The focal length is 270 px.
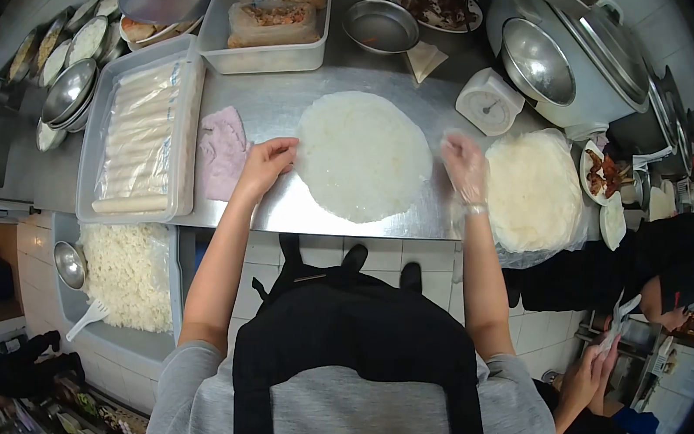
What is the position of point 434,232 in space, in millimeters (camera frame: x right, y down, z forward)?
(157, 29, 464)

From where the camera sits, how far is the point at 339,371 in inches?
7.82

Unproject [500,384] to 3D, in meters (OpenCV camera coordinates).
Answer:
(0.144, 0.154, 0.181)

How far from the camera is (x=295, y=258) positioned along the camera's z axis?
1171 millimetres

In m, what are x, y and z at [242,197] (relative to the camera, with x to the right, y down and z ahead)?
(-0.144, -0.026, 0.351)

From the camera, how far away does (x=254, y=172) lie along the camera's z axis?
0.36 meters

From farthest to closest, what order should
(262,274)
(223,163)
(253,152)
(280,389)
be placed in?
(262,274)
(223,163)
(253,152)
(280,389)

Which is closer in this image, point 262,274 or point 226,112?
point 226,112

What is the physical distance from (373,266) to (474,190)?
91.1 centimetres

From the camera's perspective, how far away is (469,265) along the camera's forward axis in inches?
15.04

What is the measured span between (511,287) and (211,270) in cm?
146.0

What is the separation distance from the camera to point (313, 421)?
156 millimetres

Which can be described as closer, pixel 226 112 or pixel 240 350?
pixel 240 350

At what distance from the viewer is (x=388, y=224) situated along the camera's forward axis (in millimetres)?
459

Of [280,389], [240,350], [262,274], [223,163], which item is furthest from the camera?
[262,274]

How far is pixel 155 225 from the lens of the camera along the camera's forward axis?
635 millimetres

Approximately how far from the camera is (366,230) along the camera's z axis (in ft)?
1.50

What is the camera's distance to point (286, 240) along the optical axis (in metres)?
1.23

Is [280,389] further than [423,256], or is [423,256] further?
[423,256]

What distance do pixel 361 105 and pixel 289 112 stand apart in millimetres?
134

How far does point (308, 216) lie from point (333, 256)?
0.84 m

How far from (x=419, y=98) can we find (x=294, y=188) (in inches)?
11.80

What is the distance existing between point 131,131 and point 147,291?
474 millimetres
